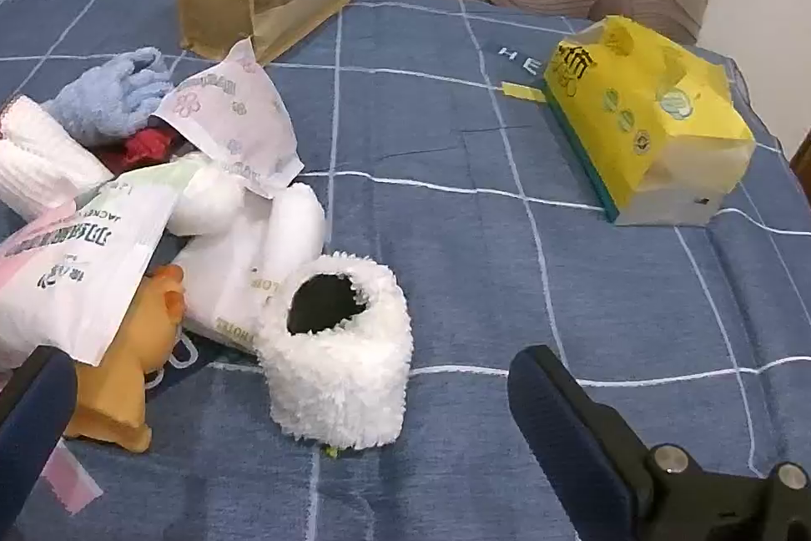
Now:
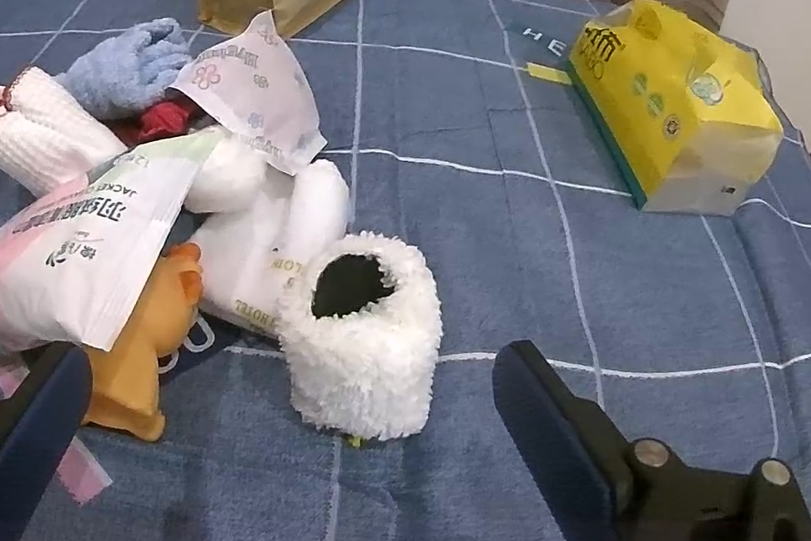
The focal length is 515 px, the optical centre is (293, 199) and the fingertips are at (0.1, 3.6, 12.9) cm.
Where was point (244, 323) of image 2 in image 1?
[224, 340]
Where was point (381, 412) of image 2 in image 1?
[355, 423]
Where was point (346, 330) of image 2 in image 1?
[319, 345]
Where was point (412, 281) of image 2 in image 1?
[383, 298]
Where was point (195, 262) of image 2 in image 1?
[178, 283]
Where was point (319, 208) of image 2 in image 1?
[295, 229]
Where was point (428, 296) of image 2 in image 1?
[398, 313]
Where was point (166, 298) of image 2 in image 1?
[151, 317]
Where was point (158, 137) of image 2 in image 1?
[142, 164]
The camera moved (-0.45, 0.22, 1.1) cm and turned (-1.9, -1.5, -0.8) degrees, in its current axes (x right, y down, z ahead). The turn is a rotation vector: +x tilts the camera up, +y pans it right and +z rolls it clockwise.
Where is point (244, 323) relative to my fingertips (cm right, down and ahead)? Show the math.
In image 1: (224, 340)
Lens distortion: small
With the camera's turn undone = (224, 340) rotated by (1.9, 1.5, 0.8) degrees = (236, 321)
Disparity in x = 236 - 244 = -8 px, too small to triangulate
Depth ≈ 20.8 cm
Right of the camera ≈ -2.1 cm
Down from the camera ≈ 5.1 cm
From the fingertips = (right, down, depth) - fingertips = (-2.1, 5.1, 20.8) - (0.1, 3.6, 12.9) = (-2.2, 1.5, 7.9) cm
If I closed now, would that point be between the fingertips? no
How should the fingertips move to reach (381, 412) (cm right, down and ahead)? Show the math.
In image 1: (355, 423)
Lens distortion: too large to triangulate
Depth ≈ 16.6 cm
Right of the camera ≈ 3.0 cm
Down from the camera ≈ 7.4 cm
From the fingertips = (right, down, depth) - fingertips = (3.0, 7.4, 16.6) - (0.1, 3.6, 12.9) = (2.9, 3.8, 3.7) cm
If I closed now, would that point be between the fingertips? no
